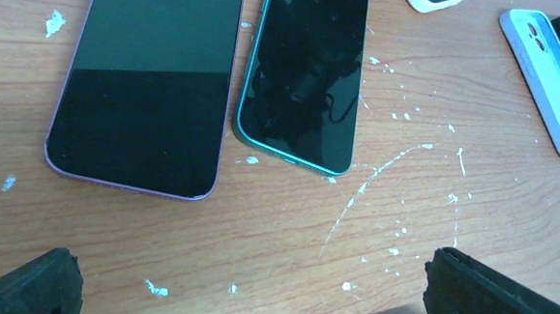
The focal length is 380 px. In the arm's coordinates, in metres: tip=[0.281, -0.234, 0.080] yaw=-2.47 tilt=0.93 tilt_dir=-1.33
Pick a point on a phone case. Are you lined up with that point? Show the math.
Phone case: pixel (539, 65)
Spot straight below the gripper: (167, 277)
Error right in the picture: about 0.347 m
Error up in the picture: about 0.193 m
Picture right, in the arm's axes = (cos(yaw), sin(yaw)) = (cos(-2.47), sin(-2.47)) = (-0.783, -0.622)
Picture up, in the arm's axes = (-sin(yaw), cos(yaw)) = (0.622, -0.783)
Move = error right * picture right + error up * picture up = 0.347 * (-0.783, -0.622) + 0.193 * (0.622, -0.783) = (-0.152, -0.367) m
Goal = tip + move = (0.281, -0.234) + (-0.152, -0.367) = (0.129, -0.601) m
Distance to move = sqrt((-0.152)^2 + (-0.367)^2) = 0.397 m
Lined up (within 0.02 m)? 0.397 >= 0.02, so no
